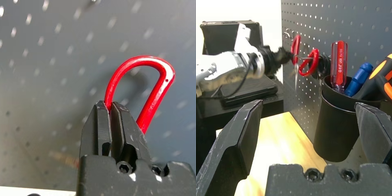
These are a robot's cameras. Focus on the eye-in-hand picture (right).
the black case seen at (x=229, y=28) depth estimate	1.39 meters.
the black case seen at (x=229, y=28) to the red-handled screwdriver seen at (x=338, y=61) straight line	1.42 meters.
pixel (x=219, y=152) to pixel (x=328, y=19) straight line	0.35 meters.
